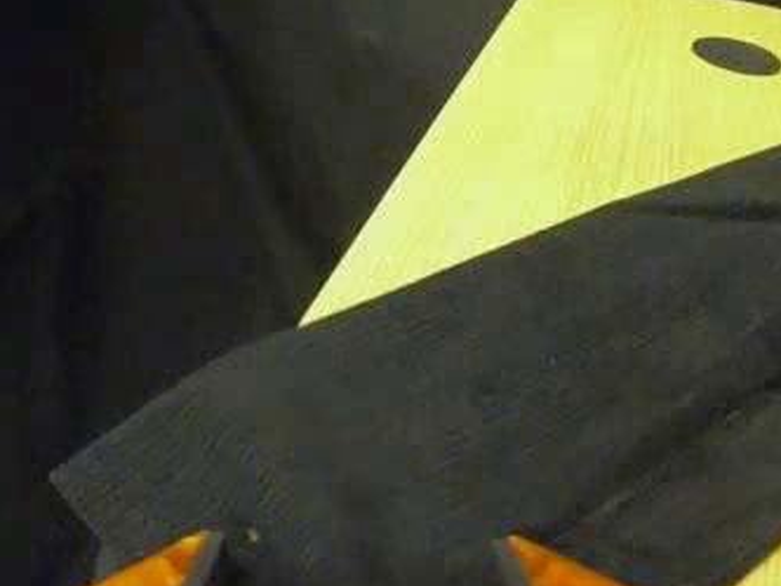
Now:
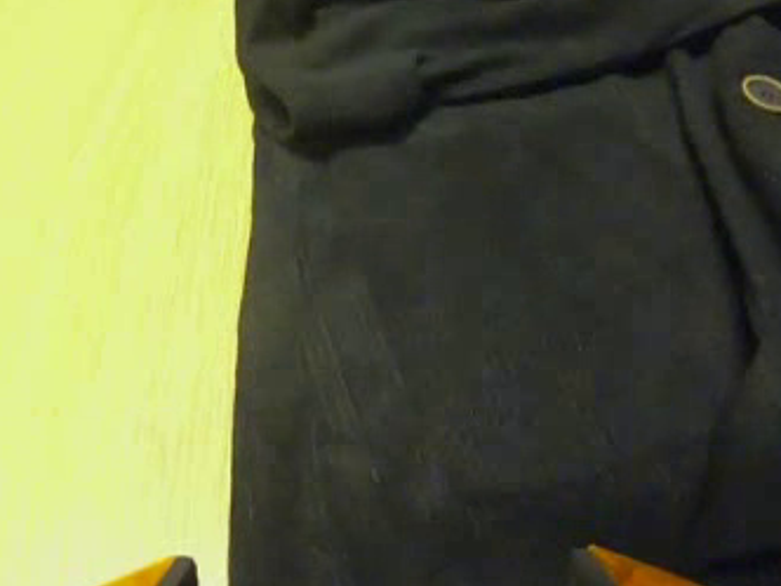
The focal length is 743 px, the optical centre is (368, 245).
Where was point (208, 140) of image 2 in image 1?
out of view
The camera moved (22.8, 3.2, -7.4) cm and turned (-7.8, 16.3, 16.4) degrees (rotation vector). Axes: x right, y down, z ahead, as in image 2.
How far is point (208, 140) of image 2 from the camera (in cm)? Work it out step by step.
Match in image 1: out of view, so can't triangulate
Depth by eye ~ 27.2 cm
